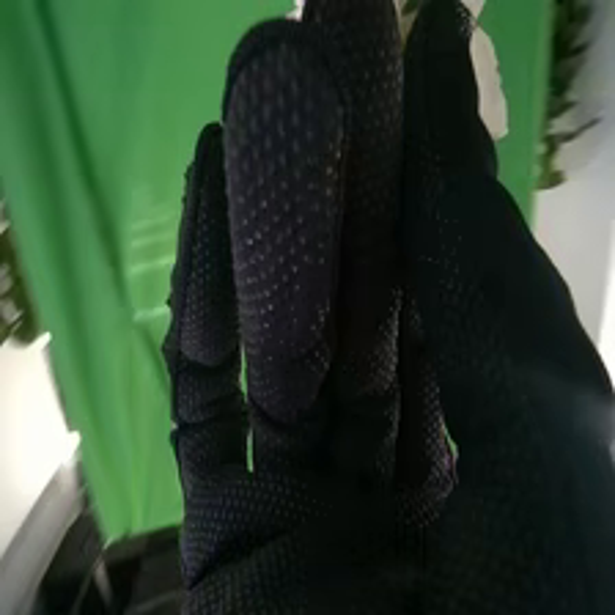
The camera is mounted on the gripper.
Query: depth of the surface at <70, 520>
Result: ~3.02 m
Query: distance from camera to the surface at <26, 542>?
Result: ~2.55 m
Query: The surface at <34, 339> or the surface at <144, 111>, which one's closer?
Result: the surface at <144, 111>
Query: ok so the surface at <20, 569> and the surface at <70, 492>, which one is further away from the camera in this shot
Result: the surface at <70, 492>
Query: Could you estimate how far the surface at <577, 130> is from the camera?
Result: ~2.29 m
